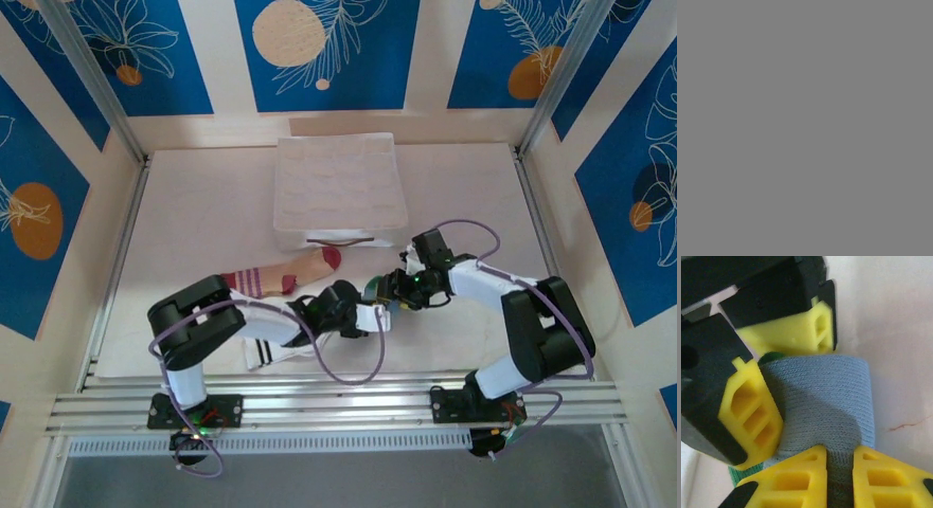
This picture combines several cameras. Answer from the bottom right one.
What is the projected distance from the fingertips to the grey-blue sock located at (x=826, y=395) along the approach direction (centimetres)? 1.0
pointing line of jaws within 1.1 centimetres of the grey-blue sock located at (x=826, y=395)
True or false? false
